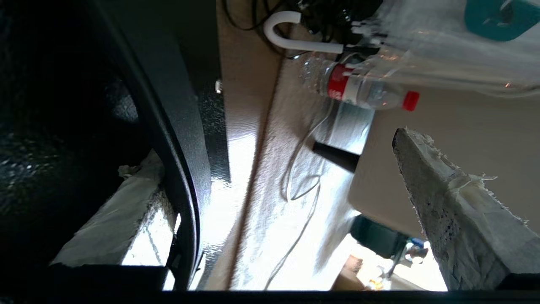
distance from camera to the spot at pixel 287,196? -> 67 cm
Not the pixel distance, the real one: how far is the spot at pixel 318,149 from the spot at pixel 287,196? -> 14 cm
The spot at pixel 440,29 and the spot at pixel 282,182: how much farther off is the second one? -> 29 cm
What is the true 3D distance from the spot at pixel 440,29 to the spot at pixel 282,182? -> 40 cm
